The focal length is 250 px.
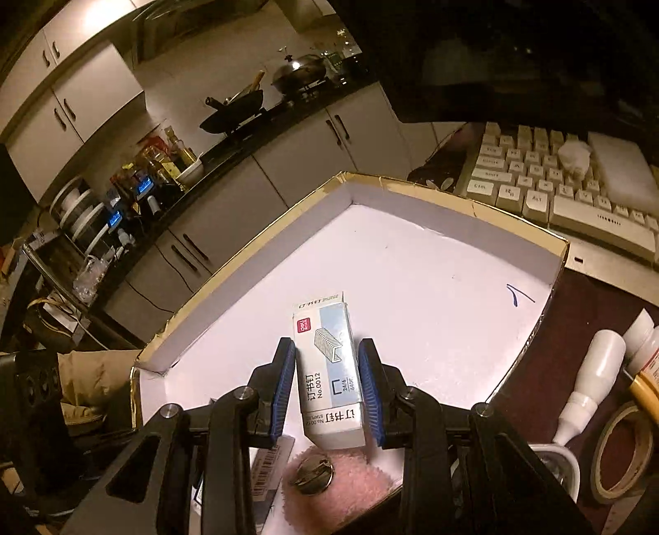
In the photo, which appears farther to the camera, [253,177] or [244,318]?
[253,177]

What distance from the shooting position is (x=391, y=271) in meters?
0.191

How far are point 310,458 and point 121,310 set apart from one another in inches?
34.74

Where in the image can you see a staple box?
(329,370)

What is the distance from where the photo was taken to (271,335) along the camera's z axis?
0.204 metres

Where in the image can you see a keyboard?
[552,193]

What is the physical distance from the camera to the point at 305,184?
944 millimetres

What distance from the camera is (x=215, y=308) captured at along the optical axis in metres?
0.236

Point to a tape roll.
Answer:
[621,452]

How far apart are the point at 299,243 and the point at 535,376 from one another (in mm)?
233

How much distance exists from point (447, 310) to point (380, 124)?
1191mm

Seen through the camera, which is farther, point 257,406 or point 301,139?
point 301,139

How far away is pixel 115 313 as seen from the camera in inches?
25.38

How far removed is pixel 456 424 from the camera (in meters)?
0.067

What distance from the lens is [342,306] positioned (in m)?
0.128

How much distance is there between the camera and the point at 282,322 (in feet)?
0.678

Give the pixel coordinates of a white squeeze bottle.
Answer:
(593, 378)

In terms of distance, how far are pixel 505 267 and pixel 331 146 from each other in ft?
3.187

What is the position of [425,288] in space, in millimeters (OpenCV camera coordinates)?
(69, 6, 169)

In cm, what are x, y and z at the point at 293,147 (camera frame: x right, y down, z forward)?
(-12.4, -49.2, 85.6)
